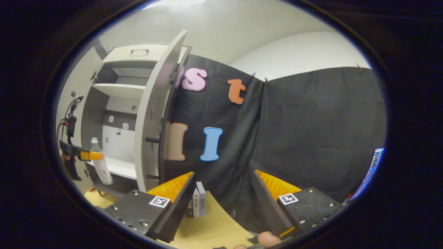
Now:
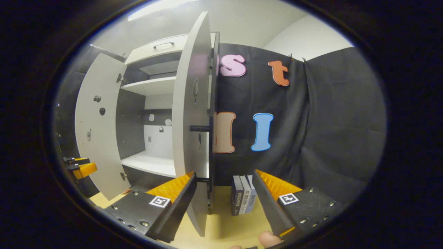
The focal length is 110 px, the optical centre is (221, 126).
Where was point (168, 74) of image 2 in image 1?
[134, 79]
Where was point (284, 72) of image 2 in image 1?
[241, 90]
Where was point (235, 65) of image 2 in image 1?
[196, 79]
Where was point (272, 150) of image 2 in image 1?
[220, 161]
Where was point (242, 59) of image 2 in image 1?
[205, 74]
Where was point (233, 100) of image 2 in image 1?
[187, 112]
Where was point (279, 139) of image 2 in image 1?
[227, 152]
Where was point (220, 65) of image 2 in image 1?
[183, 77]
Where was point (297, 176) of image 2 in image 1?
[247, 186]
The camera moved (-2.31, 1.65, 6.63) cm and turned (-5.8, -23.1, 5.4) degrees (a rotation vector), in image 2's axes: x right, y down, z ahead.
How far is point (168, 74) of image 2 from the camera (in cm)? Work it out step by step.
In image 1: (134, 79)
Lens distortion: too large to triangulate
Estimated depth: about 62.0 cm
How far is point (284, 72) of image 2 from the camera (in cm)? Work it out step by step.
In image 1: (241, 90)
Lens distortion: too large to triangulate
Estimated depth: about 69.6 cm
